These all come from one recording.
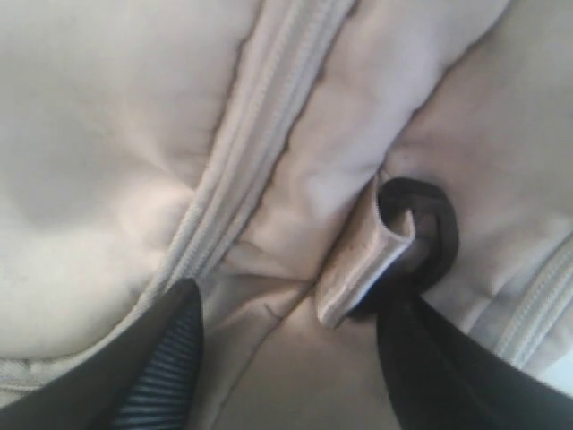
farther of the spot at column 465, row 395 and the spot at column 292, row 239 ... The spot at column 292, row 239.
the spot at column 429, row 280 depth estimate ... 11.1 cm.
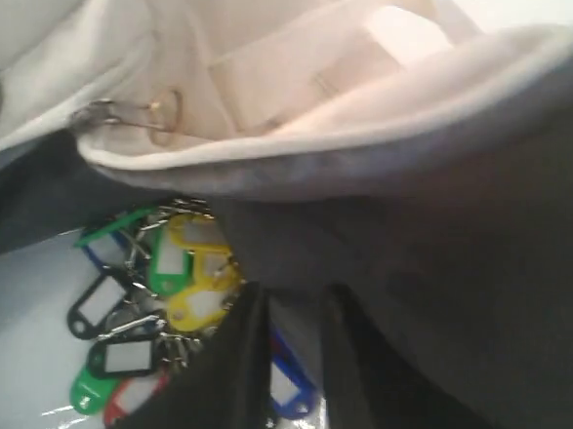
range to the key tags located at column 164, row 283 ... 27.9 cm.
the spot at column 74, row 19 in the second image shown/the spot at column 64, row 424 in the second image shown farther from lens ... The spot at column 64, row 424 in the second image shown.
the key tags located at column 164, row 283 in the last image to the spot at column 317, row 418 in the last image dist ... 11.3 cm.
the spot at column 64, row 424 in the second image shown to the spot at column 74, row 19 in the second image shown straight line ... 22.1 cm.
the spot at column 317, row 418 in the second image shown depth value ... 27.1 cm.
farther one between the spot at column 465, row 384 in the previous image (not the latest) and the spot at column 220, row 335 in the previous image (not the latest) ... The spot at column 220, row 335 in the previous image (not the latest).
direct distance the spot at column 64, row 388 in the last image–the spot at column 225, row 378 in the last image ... 24.9 cm.
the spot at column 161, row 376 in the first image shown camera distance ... 8.5 cm.
